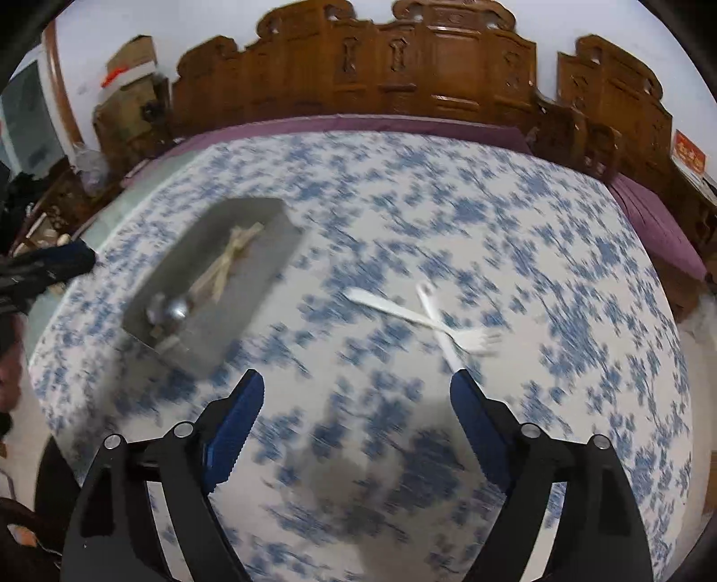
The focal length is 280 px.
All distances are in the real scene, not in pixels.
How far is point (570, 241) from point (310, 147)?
20.30 inches

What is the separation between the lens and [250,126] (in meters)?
1.15

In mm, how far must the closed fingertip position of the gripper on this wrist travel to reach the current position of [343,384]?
88

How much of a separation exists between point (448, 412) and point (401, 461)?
0.170ft

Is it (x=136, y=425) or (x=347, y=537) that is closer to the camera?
(x=347, y=537)

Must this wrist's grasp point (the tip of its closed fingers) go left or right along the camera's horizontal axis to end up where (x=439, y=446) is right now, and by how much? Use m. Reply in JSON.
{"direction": "right", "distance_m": 0.059}

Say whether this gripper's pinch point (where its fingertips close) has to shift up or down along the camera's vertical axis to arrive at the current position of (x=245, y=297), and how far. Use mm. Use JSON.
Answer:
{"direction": "up", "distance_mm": 41}

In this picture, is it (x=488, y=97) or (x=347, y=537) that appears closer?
(x=347, y=537)

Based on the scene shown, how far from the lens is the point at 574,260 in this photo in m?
0.27

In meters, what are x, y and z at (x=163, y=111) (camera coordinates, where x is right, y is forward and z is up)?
(-1.270, 1.139, 1.251)

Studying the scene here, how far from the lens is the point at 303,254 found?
30.7 centimetres

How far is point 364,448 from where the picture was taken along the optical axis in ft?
0.59

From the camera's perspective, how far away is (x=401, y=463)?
170mm

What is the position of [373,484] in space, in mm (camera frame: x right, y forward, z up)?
(12, 162, -127)

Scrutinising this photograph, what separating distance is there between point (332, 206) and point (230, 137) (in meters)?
1.15

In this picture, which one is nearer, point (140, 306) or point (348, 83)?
point (140, 306)

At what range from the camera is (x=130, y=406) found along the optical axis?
0.20 metres

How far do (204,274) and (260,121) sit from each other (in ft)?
4.26

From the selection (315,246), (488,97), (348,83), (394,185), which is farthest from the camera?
(348,83)

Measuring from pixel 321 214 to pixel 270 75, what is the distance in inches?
51.00

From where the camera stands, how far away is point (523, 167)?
41.9 cm

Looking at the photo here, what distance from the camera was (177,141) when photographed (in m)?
1.32

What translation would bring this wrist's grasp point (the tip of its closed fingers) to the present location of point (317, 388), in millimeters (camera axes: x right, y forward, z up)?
(-33, 82, -32)

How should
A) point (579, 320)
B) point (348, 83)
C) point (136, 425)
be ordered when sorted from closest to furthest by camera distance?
point (136, 425) < point (579, 320) < point (348, 83)

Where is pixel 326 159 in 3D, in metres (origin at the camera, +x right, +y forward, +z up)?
(-0.056, 0.465, 0.266)

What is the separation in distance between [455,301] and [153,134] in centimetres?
200.6

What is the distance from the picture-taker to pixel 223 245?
33.3 centimetres
